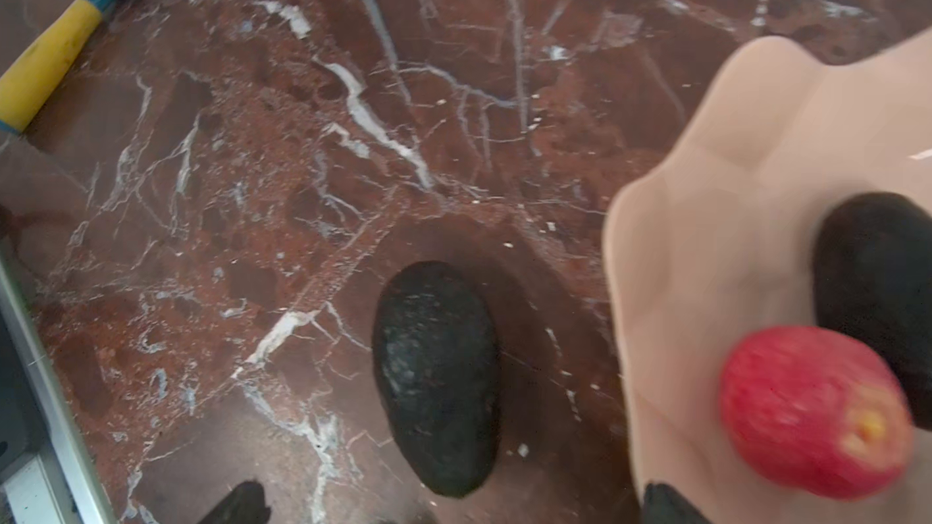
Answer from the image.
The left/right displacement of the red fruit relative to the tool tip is thirteen centimetres to the right.
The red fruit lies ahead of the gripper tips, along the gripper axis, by five centimetres.
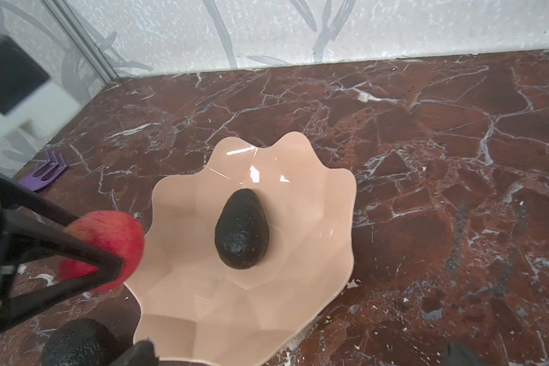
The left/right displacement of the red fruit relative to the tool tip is fourteen centimetres to the left.
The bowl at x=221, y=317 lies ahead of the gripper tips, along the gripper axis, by fourteen centimetres.
